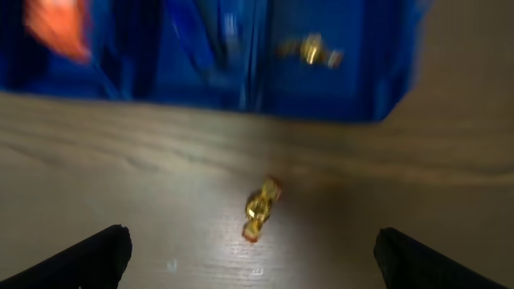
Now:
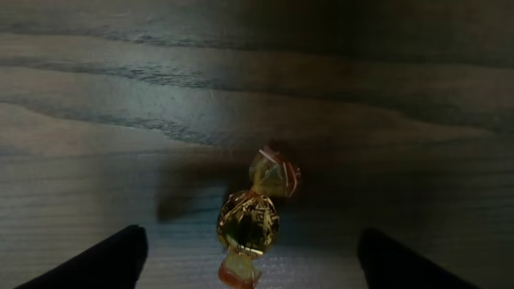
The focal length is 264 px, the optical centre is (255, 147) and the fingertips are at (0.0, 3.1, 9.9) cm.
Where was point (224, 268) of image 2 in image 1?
[245, 232]
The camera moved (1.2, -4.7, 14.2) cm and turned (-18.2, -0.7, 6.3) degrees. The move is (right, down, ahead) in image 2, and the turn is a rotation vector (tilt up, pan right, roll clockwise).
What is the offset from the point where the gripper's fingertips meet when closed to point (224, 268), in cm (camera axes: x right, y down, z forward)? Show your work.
In image 1: (245, 232)
Lens distortion: small
Corrected for the turn = (245, 232) rotated by (18.2, 0.7, -6.3) degrees = (253, 146)
Disparity in y = 146 - 268 = -122 px
Pixels from centre = 146 - 147 = -1 px
Depth = (focal length · move down - pixels from centre · move ahead) / disparity = (264 · (-4.7) - (-1) · 14.2) / (-122) = (-1240.8 - (-14.2)) / (-122) = -1226.6 / (-122) = 10.1 cm
Right of the camera = (x - centre x) · depth / focal length = (224 - 255) · 10.1 / 264 = -1.2 cm
Down from the camera = (y - centre y) · depth / focal length = (268 - 147) · 10.1 / 264 = 4.6 cm
From the fingertips = (right, down, depth) - fingertips = (-1.2, 4.6, 10.1) - (0.0, 3.1, 9.9) = (-1.2, 1.5, 0.2) cm
Between the fingers? maybe
